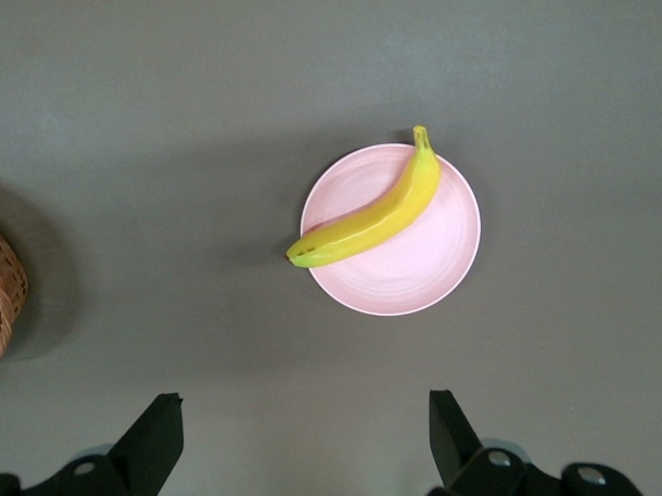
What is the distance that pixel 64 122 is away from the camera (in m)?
0.461

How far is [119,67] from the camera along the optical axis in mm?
441

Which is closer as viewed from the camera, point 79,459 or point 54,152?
point 79,459

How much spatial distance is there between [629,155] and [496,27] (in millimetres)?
201

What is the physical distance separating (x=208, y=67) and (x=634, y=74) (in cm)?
43.9

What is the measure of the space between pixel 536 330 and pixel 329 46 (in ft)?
1.353

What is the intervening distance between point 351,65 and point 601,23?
0.824ft

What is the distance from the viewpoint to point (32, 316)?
21.33 inches

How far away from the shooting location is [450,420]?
0.124 meters

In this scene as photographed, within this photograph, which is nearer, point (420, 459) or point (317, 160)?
point (317, 160)

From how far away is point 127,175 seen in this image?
47.7cm

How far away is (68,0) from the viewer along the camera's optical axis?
423 mm

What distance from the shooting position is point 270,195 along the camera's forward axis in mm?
479

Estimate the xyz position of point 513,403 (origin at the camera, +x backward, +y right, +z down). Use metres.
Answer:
(-0.553, 0.242, 0.206)

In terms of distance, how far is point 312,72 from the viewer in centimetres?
43.6

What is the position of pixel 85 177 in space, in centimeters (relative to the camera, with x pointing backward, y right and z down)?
(-48.0, -28.2, -8.1)

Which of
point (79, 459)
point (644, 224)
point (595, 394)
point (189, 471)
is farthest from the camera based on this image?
point (189, 471)

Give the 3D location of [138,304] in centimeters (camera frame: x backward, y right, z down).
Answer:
(-52.9, -24.3, 7.1)

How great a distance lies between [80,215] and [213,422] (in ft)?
1.061

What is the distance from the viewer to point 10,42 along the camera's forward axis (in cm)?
43.7

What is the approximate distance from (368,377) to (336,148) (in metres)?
0.295

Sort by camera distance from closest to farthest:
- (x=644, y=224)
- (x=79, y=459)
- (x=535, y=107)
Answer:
(x=79, y=459) → (x=535, y=107) → (x=644, y=224)

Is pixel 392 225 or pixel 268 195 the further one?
pixel 268 195
